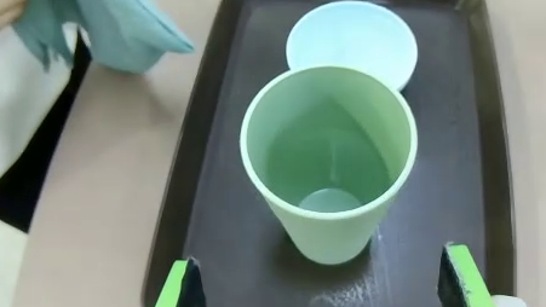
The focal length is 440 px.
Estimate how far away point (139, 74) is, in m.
0.453
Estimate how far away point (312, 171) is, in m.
0.328
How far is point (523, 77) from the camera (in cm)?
41.7
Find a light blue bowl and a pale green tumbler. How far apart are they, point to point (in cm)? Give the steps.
Light blue bowl: at (360, 35), depth: about 38.6 cm
Pale green tumbler: at (327, 134), depth: about 28.9 cm
Difference in the image plane: about 9.3 cm
Depth difference = 38.6 - 28.9 = 9.7 cm
Straight-line distance = sqrt(difference in the image plane^2 + depth difference^2) = sqrt(9.3^2 + 9.7^2) = 13.4 cm
